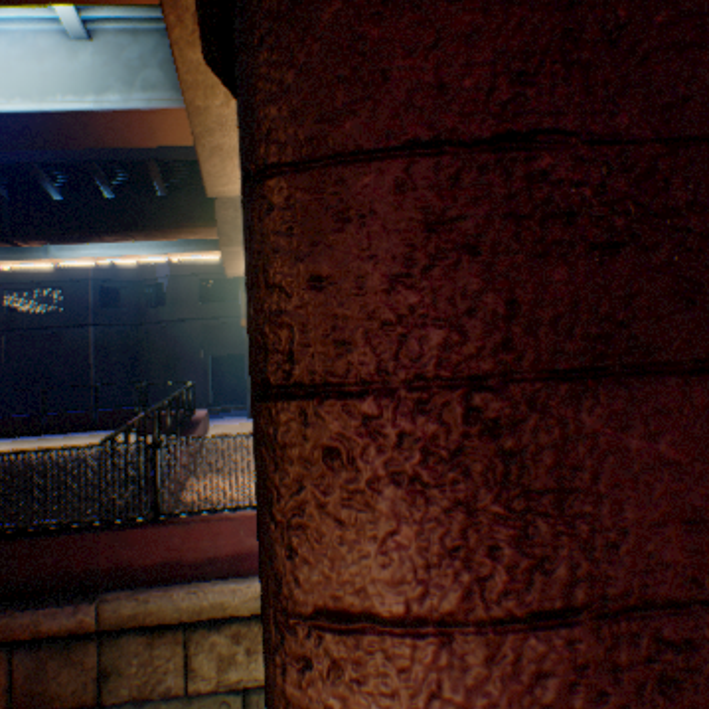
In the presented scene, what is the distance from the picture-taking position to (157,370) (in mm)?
42926

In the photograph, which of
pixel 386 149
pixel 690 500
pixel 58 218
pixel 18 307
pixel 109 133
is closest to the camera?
pixel 386 149

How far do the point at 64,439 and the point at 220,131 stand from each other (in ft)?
74.5

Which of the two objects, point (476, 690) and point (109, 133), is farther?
point (109, 133)

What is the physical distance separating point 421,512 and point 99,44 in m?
11.4

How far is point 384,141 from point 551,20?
40 cm

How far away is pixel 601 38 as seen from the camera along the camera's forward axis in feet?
3.75

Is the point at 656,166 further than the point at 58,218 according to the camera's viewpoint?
No

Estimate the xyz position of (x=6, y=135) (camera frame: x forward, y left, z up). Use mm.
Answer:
(10745, 6431, 4059)

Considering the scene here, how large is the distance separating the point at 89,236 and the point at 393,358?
2228 cm

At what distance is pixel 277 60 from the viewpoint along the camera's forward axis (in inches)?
44.9

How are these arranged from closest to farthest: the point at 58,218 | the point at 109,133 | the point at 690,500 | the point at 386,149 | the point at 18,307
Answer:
the point at 386,149 → the point at 690,500 → the point at 109,133 → the point at 58,218 → the point at 18,307

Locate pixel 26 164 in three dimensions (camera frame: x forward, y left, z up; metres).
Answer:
(17.10, 9.56, 5.54)

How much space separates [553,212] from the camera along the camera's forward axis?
1.13 metres

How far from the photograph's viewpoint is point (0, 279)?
39384 mm

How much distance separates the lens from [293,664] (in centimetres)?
119

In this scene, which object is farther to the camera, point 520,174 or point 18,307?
point 18,307

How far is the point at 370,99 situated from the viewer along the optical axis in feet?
3.60

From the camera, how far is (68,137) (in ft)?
36.5

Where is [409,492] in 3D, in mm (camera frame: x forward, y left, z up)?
(1118, -88, -218)

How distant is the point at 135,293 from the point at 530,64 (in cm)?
4515

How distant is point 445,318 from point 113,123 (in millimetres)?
11298

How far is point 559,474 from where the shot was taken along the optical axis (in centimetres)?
114
